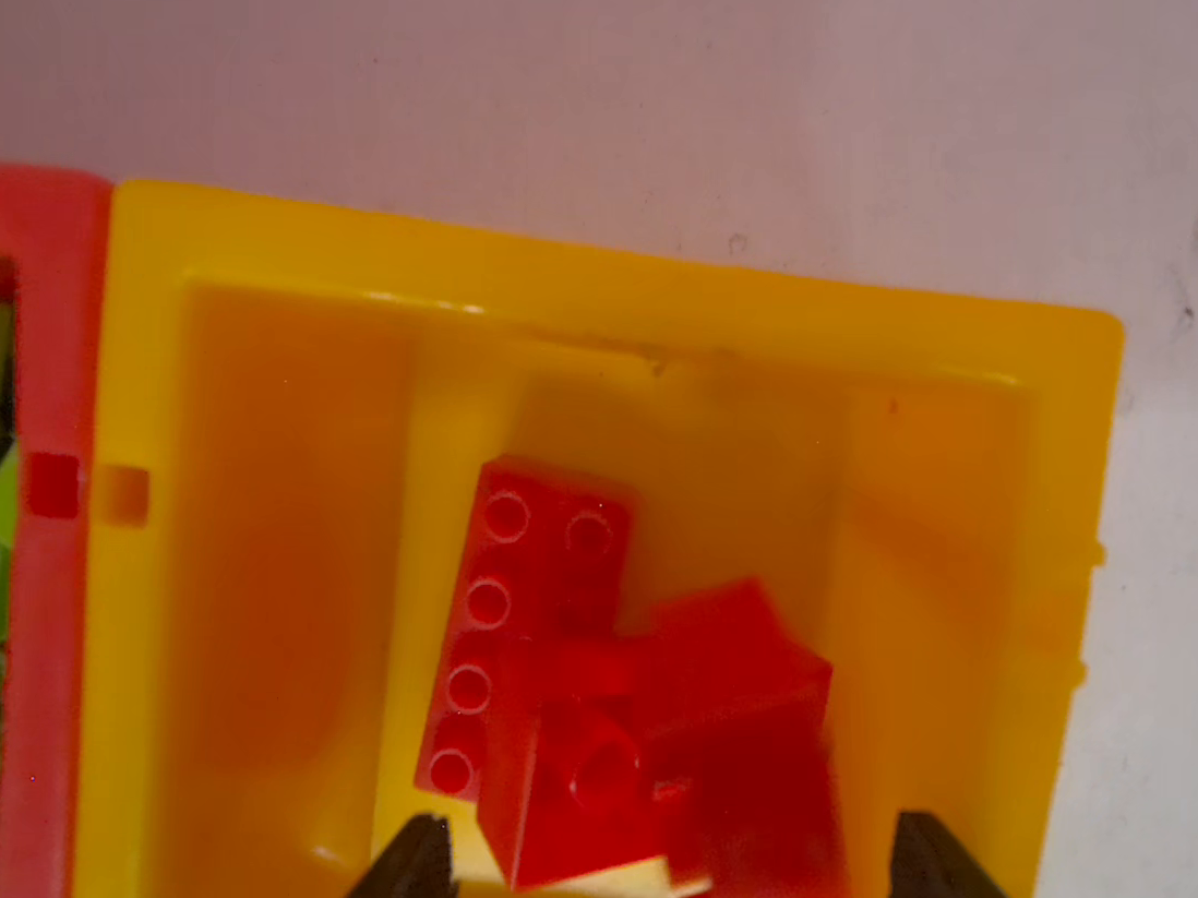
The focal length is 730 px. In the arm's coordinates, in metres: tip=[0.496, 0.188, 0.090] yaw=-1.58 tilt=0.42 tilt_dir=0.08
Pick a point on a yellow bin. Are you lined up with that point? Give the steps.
Yellow bin: at (1061, 579)
Going straight down, the gripper lands at: (669, 656)
Offset right in the image ≈ 0.050 m
Offset up in the image ≈ 0.033 m
Image right, in the arm's axes = (cos(yaw), sin(yaw)) = (cos(-1.58), sin(-1.58)) = (-0.009, -1.000)
Image up, in the arm's axes = (-sin(yaw), cos(yaw)) = (1.000, -0.009)
Move = offset right × image right + offset up × image up = 0.050 × (-0.009, -1.000) + 0.033 × (1.000, -0.009) = (0.033, -0.050) m
Goal = tip + move = (0.496, 0.188) + (0.033, -0.050) = (0.529, 0.138) m
Length of the move = √(0.033² + (-0.050)²) = 0.060 m
Lined up (within 0.02 m)? 0.060 ≥ 0.02, so no
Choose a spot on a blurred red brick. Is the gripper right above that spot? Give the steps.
Blurred red brick: at (771, 874)
Going straight down, the gripper lands at: (669, 656)
Offset right in the image ≈ 0.017 m
Offset up in the image ≈ -0.012 m
Image right, in the arm's axes = (cos(yaw), sin(yaw)) = (cos(-1.58), sin(-1.58)) = (-0.009, -1.000)
Image up, in the arm's axes = (-sin(yaw), cos(yaw)) = (1.000, -0.009)
Move = offset right × image right + offset up × image up = 0.017 × (-0.009, -1.000) + (-0.012) × (1.000, -0.009) = (-0.012, -0.017) m
Goal = tip + move = (0.496, 0.188) + (-0.012, -0.017) = (0.484, 0.171) m
Length of the move = √((-0.012)² + (-0.017)²) = 0.021 m
Lined up (within 0.02 m)? 0.021 ≥ 0.02, so no
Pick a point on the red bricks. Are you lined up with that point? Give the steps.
Red bricks: at (529, 601)
Going straight down, the gripper lands at: (669, 656)
Offset right in the image ≈ -0.025 m
Offset up in the image ≈ 0.019 m
Image right, in the arm's axes = (cos(yaw), sin(yaw)) = (cos(-1.58), sin(-1.58)) = (-0.009, -1.000)
Image up, in the arm's axes = (-sin(yaw), cos(yaw)) = (1.000, -0.009)
Move = offset right × image right + offset up × image up = -0.025 × (-0.009, -1.000) + 0.019 × (1.000, -0.009) = (0.019, 0.025) m
Goal = tip + move = (0.496, 0.188) + (0.019, 0.025) = (0.515, 0.213) m
Length of the move = √(0.019² + 0.025²) = 0.031 m
Lined up (within 0.02 m)? 0.031 ≥ 0.02, so no
